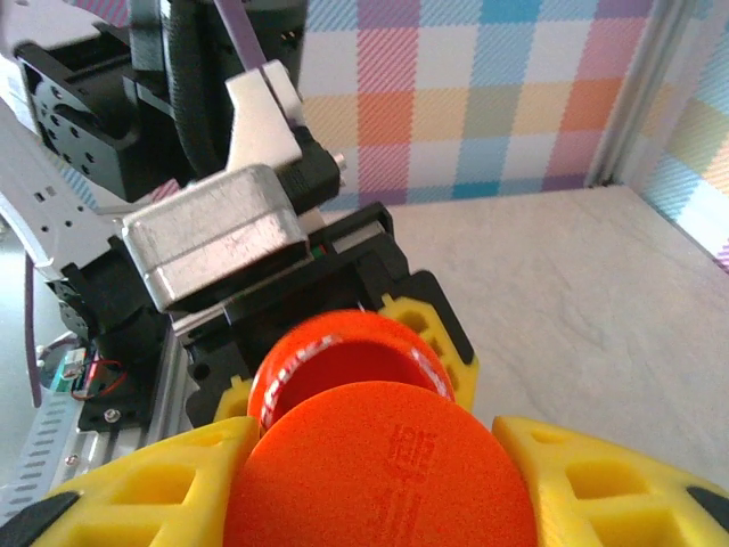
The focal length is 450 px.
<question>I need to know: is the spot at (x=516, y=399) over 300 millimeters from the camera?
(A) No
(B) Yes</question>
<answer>(B) Yes</answer>
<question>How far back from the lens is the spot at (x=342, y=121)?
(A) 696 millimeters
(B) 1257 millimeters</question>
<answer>(A) 696 millimeters</answer>
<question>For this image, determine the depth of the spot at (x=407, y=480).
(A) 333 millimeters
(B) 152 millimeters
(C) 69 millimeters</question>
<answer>(C) 69 millimeters</answer>
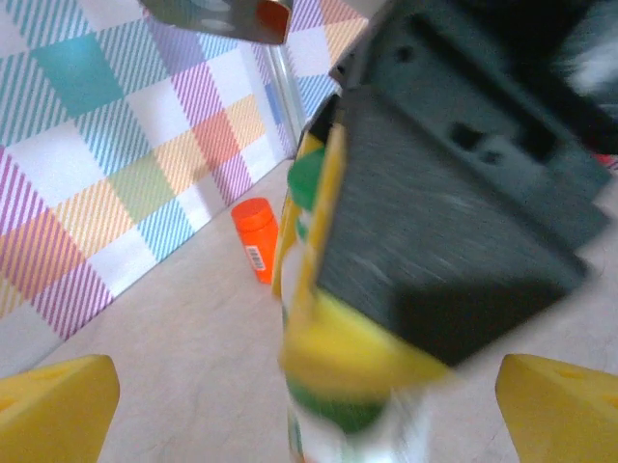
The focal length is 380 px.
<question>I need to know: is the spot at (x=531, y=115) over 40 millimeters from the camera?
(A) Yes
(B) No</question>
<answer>(A) Yes</answer>
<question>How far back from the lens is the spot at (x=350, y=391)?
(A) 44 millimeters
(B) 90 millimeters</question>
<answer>(B) 90 millimeters</answer>
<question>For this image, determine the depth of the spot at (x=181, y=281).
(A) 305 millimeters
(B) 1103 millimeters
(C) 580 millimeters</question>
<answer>(C) 580 millimeters</answer>
